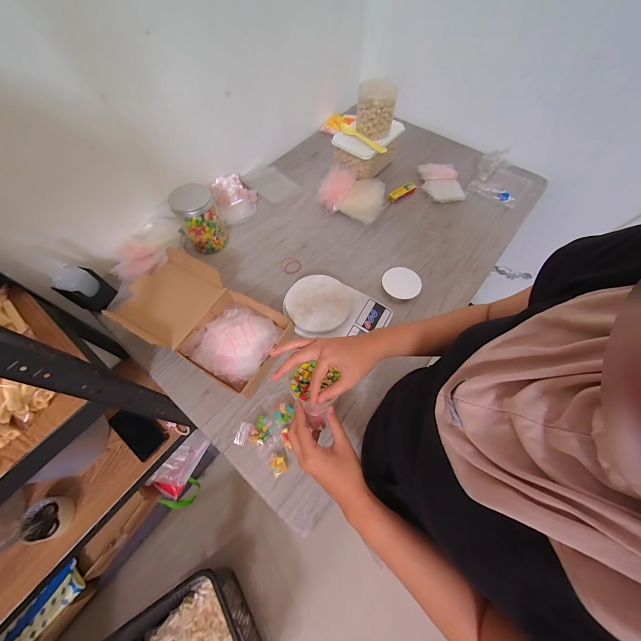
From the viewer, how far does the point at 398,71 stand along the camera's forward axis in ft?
2.261

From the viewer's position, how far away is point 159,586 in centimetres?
116.1

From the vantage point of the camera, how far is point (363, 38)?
55.3 cm

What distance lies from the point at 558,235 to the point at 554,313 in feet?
3.684

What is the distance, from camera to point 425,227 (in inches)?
29.25

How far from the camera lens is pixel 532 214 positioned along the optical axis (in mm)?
1003

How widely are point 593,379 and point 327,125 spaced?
1016mm

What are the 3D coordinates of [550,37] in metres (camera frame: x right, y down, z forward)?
(0.466, -0.574, 0.553)

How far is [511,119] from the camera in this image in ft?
2.531

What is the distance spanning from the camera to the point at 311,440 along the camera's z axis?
13.57 inches

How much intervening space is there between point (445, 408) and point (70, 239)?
749 millimetres

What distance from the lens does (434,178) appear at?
82.7 centimetres

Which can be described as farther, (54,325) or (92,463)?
(92,463)

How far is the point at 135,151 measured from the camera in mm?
582

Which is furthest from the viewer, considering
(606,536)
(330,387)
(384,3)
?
(384,3)

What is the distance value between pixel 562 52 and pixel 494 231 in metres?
0.373

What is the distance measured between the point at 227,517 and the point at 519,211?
60.74 inches

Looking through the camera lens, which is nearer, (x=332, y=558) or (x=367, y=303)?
(x=367, y=303)

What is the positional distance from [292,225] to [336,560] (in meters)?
1.333

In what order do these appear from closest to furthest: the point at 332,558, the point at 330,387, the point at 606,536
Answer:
the point at 606,536 < the point at 330,387 < the point at 332,558

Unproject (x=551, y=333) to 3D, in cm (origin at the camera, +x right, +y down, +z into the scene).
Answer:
(18.4, 1.0, 21.7)

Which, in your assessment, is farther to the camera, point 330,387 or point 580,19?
point 580,19

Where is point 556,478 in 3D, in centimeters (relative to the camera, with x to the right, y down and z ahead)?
(14.9, 10.0, 17.2)
